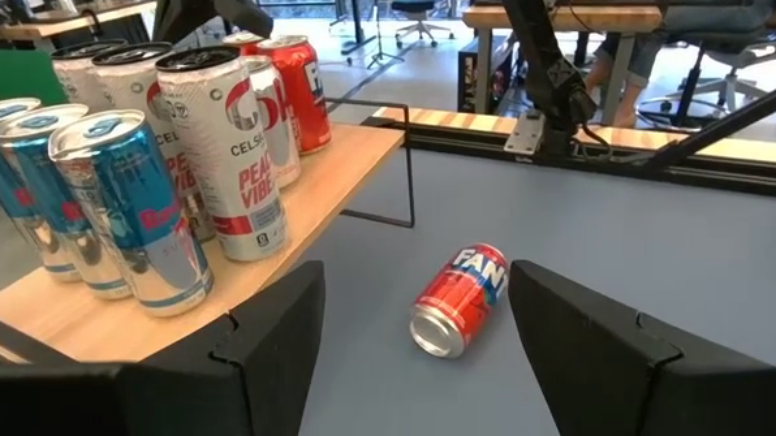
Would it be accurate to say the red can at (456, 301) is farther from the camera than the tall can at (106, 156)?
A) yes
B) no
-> A
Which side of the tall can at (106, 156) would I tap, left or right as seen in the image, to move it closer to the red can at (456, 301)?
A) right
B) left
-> B
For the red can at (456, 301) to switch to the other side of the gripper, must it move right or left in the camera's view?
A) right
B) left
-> B
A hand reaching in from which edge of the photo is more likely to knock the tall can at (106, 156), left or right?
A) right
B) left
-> B
